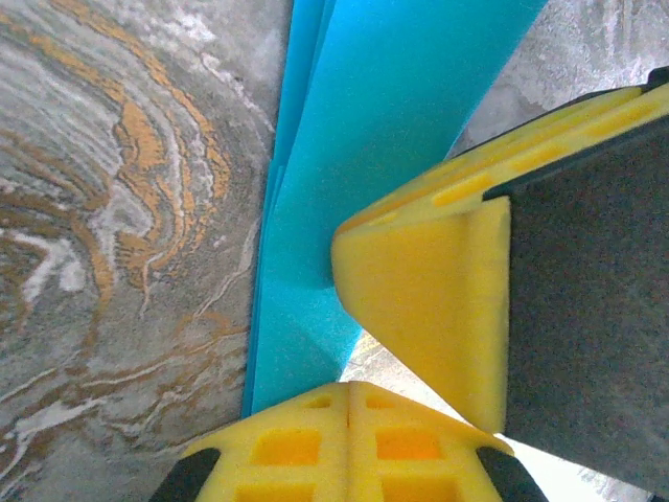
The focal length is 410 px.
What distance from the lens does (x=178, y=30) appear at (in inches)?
2.52

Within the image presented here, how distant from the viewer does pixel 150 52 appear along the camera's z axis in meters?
0.06

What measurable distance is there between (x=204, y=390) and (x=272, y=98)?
55 mm

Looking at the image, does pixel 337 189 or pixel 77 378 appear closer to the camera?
pixel 77 378

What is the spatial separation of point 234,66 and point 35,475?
2.84 inches

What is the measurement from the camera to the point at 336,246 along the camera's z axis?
0.08m

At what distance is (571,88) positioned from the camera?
138 mm

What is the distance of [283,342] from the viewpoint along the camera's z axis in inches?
3.25

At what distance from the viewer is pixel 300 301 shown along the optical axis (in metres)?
0.08

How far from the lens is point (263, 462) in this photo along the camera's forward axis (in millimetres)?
66

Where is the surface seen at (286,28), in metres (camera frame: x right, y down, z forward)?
(-0.010, -0.041, 0.075)

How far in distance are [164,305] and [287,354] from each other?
2.7 cm

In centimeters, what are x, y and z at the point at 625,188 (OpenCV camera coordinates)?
(3.2, -0.7, 4.5)

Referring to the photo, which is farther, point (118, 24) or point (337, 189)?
point (337, 189)

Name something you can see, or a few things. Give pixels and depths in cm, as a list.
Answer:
- paper (387, 137): 8.9 cm

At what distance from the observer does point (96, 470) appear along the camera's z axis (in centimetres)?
6.7
